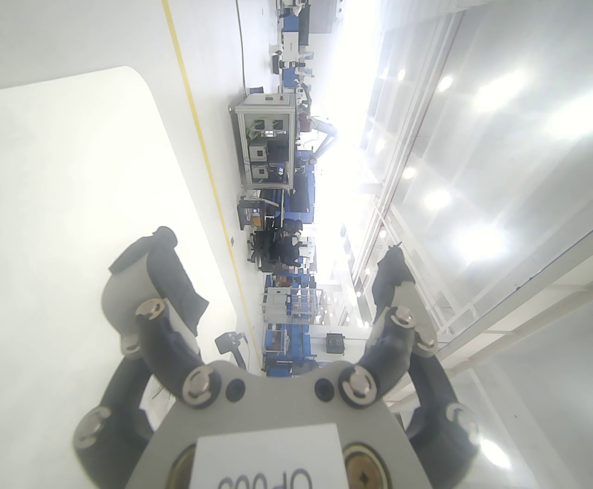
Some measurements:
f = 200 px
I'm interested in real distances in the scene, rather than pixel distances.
Distance (the point at <268, 103>, the point at <291, 111>): 0.38 m
the point at <479, 59> camera distance: 3.77 m
depth at the point at <291, 111>: 2.90 m
camera depth of the point at <396, 37>: 5.67 m
the point at <268, 103> depth estimate: 2.97 m
the point at <273, 54> or the point at <238, 310> nearer camera: the point at <238, 310>
distance between the point at <504, 191> and the point at <273, 54>: 5.98 m
